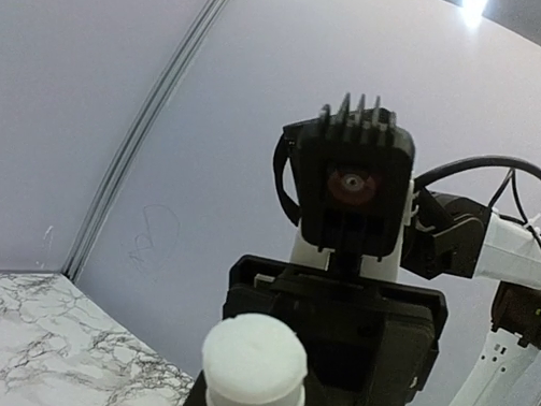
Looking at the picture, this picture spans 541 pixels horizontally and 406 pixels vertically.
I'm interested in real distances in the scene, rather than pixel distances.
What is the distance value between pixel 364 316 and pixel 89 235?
0.769 m

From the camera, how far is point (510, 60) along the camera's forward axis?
61.9 cm

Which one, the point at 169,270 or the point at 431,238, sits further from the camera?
the point at 169,270

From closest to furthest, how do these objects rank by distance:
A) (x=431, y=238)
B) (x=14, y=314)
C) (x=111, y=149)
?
(x=431, y=238) → (x=14, y=314) → (x=111, y=149)

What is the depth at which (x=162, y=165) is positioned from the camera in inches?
29.81

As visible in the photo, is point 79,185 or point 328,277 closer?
point 328,277

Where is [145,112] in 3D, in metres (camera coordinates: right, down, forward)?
(-0.280, -0.204, 0.766)

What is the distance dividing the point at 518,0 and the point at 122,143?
1.672m

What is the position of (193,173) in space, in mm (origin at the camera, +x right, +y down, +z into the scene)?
(-160, -61, 737)

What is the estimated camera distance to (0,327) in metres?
0.404

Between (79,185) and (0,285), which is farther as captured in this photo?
(79,185)

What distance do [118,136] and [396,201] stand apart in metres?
0.745

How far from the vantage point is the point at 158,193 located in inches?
29.50

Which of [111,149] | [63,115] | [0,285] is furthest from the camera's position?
[111,149]

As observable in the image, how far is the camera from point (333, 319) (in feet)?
0.450

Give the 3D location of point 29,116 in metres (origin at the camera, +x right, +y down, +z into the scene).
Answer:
(-0.405, -0.145, 0.507)

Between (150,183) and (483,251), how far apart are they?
669mm

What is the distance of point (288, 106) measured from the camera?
71.2 centimetres

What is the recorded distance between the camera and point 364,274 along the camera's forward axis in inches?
6.75

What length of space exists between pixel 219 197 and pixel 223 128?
0.145m

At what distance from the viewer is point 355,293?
0.145 metres

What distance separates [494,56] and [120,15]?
0.759m

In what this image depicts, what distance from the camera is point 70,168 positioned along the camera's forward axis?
0.646m
